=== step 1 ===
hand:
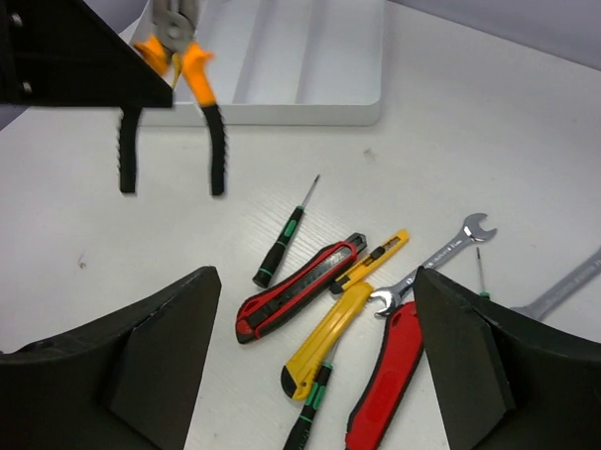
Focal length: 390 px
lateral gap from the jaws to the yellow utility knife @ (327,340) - right: 0.5 inches
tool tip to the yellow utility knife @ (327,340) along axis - 2.8 inches
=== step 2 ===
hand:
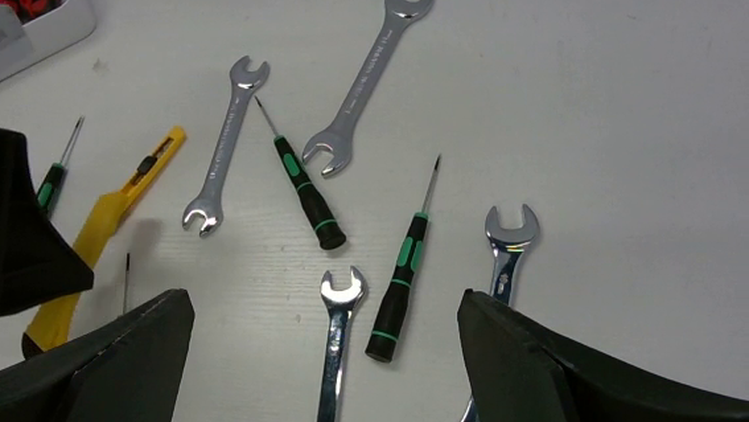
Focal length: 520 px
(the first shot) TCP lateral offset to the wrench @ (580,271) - right: 10.0 inches
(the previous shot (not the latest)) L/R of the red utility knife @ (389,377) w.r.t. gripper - right
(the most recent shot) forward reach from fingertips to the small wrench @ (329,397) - 1.8 inches
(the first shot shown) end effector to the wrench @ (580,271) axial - 4.9 inches
